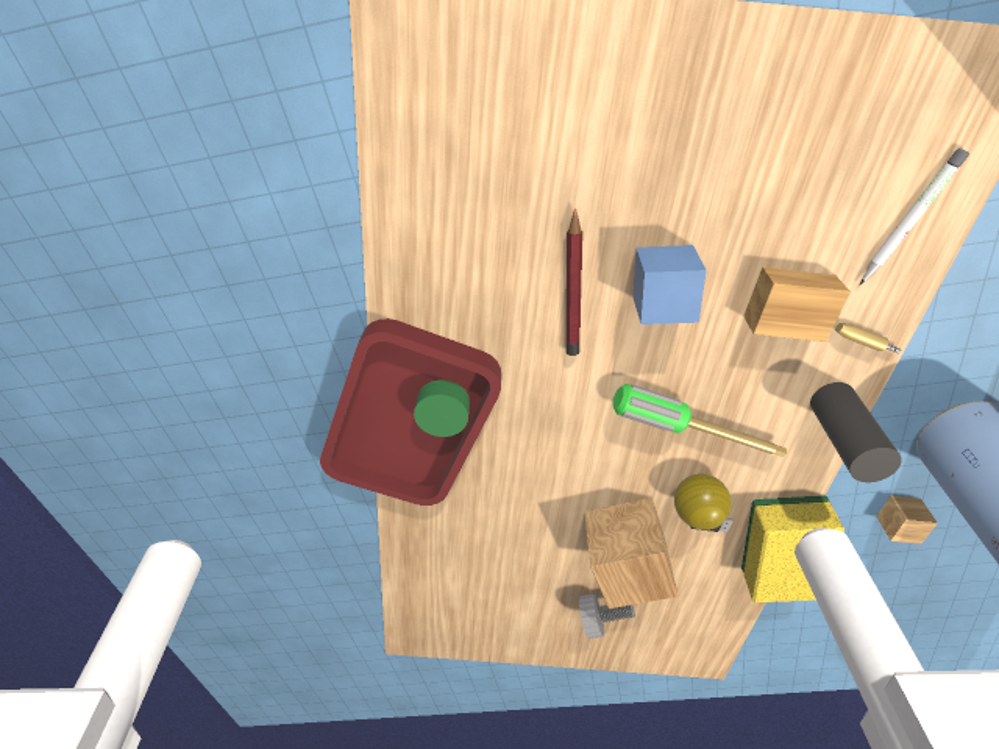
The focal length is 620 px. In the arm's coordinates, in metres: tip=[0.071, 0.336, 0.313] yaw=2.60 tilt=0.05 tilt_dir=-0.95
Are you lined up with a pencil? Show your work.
Pencil: at (573, 286)
Going straight down, the gripper lands at: (517, 124)
Offset right in the picture ≈ 0.037 m
Offset up in the picture ≈ -0.096 m
Picture right, in the arm's axes = (cos(yaw), sin(yaw)) = (cos(2.60), sin(2.60)) = (-0.857, 0.516)
Picture up, in the arm's axes = (-sin(yaw), cos(yaw)) = (-0.516, -0.857)
Move = offset right * picture right + offset up * picture up = 0.037 * (-0.857, 0.516) + (-0.096) * (-0.516, -0.857) = (0.018, 0.101) m
Goal = tip + move = (0.071, 0.336) + (0.018, 0.101) = (0.089, 0.437) m
Length of the move = sqrt(0.018^2 + 0.101^2) = 0.103 m
Lined up (within 0.02 m)? 0.103 >= 0.02, so no
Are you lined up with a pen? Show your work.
Pen: at (917, 211)
Going straight down, the gripper lands at: (517, 124)
Offset right in the picture ≈ 0.232 m
Offset up in the picture ≈ -0.047 m
Picture right, in the arm's axes = (cos(yaw), sin(yaw)) = (cos(2.60), sin(2.60)) = (-0.857, 0.516)
Picture up, in the arm's axes = (-sin(yaw), cos(yaw)) = (-0.516, -0.857)
Move = offset right * picture right + offset up * picture up = 0.232 * (-0.857, 0.516) + (-0.047) * (-0.516, -0.857) = (-0.175, 0.160) m
Goal = tip + move = (0.071, 0.336) + (-0.175, 0.160) = (-0.104, 0.496) m
Length of the move = sqrt((-0.175)^2 + 0.160^2) = 0.237 m
Lined up (within 0.02 m)? 0.237 >= 0.02, so no
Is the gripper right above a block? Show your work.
Block: at (795, 305)
Going straight down, the gripper lands at: (517, 124)
Offset right in the picture ≈ 0.171 m
Offset up in the picture ≈ -0.100 m
Picture right, in the arm's axes = (cos(yaw), sin(yaw)) = (cos(2.60), sin(2.60)) = (-0.857, 0.516)
Picture up, in the arm's axes = (-sin(yaw), cos(yaw)) = (-0.516, -0.857)
Move = offset right * picture right + offset up * picture up = 0.171 * (-0.857, 0.516) + (-0.100) * (-0.516, -0.857) = (-0.095, 0.174) m
Goal = tip + move = (0.071, 0.336) + (-0.095, 0.174) = (-0.024, 0.510) m
Length of the move = sqrt((-0.095)^2 + 0.174^2) = 0.198 m
Lined up (within 0.02 m)? 0.198 >= 0.02, so no
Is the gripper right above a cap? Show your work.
Cap: at (442, 408)
Going straight down, the gripper lands at: (517, 124)
Offset right in the picture ≈ -0.051 m
Offset up in the picture ≈ -0.187 m
Picture right, in the arm's axes = (cos(yaw), sin(yaw)) = (cos(2.60), sin(2.60)) = (-0.857, 0.516)
Picture up, in the arm's axes = (-sin(yaw), cos(yaw)) = (-0.516, -0.857)
Move = offset right * picture right + offset up * picture up = -0.051 * (-0.857, 0.516) + (-0.187) * (-0.516, -0.857) = (0.140, 0.134) m
Goal = tip + move = (0.071, 0.336) + (0.140, 0.134) = (0.211, 0.470) m
Length of the move = sqrt(0.140^2 + 0.134^2) = 0.194 m
Lined up (within 0.02 m)? 0.194 >= 0.02, so no
